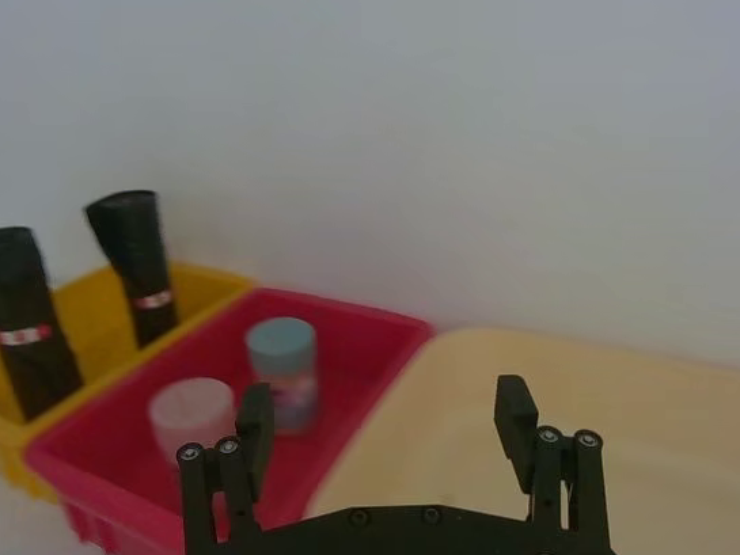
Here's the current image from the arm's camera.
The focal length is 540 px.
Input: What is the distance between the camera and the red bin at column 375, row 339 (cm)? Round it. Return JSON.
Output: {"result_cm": 45}
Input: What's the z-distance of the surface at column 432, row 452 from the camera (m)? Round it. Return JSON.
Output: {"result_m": 0.38}
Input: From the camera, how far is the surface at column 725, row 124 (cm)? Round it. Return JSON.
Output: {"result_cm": 30}
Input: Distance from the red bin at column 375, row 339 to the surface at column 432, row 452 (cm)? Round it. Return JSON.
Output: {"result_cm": 11}
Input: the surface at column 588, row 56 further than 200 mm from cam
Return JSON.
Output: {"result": true}
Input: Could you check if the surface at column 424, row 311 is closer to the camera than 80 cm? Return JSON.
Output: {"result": true}
